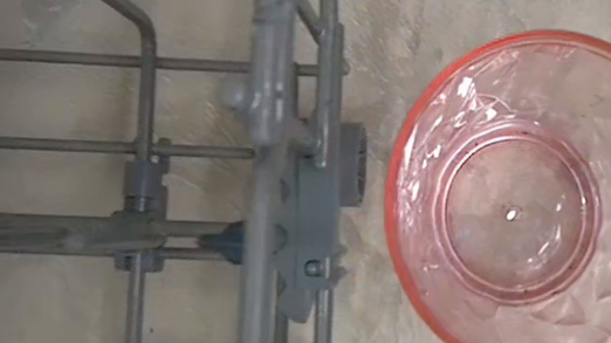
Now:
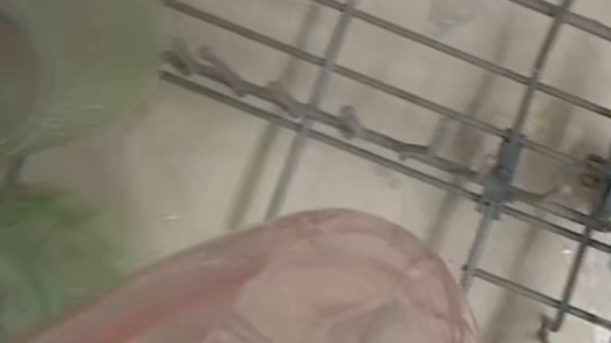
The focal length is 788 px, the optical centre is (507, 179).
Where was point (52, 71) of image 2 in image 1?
out of view
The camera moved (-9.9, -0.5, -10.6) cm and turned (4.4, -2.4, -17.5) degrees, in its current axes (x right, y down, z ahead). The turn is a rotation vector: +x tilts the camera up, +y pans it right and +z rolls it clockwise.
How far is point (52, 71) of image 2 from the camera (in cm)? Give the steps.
Match in image 1: out of view, so can't triangulate
Depth by eye ≈ 24.4 cm
